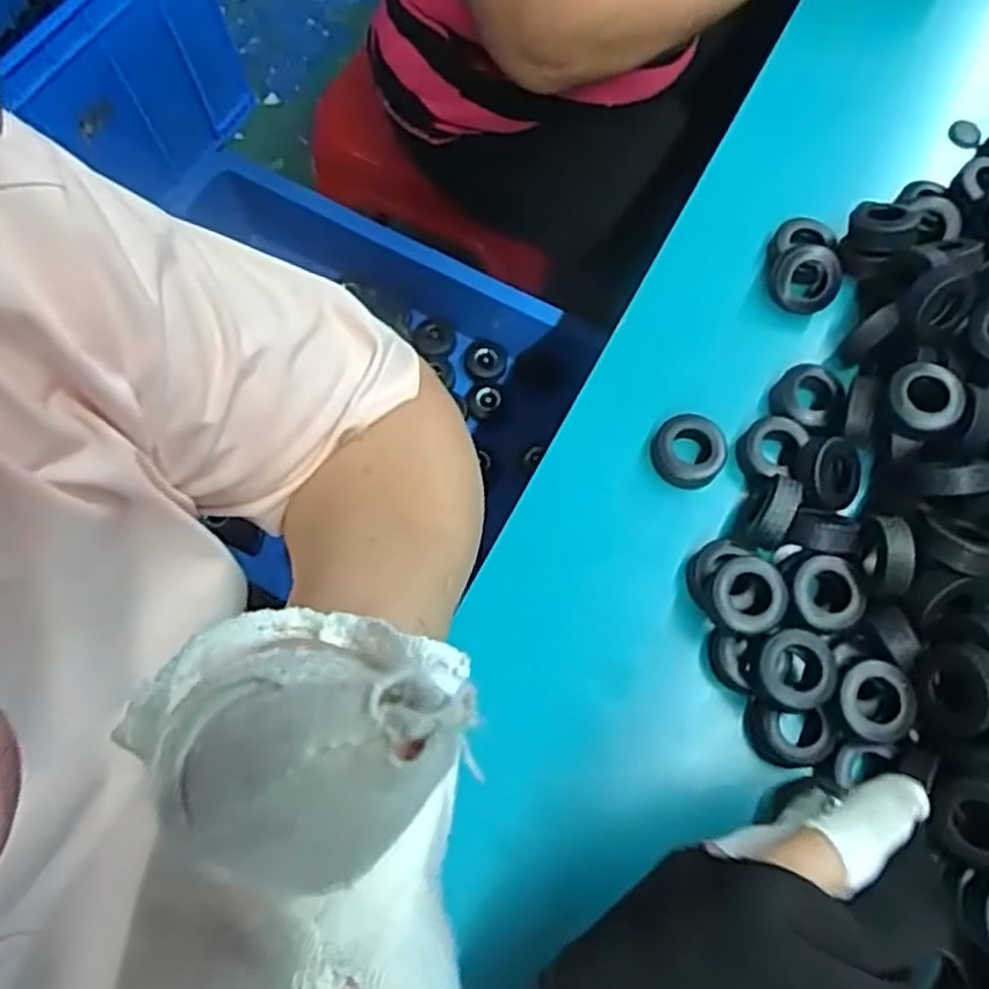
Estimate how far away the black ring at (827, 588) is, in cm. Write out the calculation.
Edge pixels: (826, 554), (827, 633)
Real size: about 3.8 cm
Size in pixels = sqrt((827 - 826)^2 + (633 - 554)^2) = 79 px
Focal length: about 780 px
Distance = focal length * real size / size in pixels = 780 * 3.8 / 79 = 37.5 cm
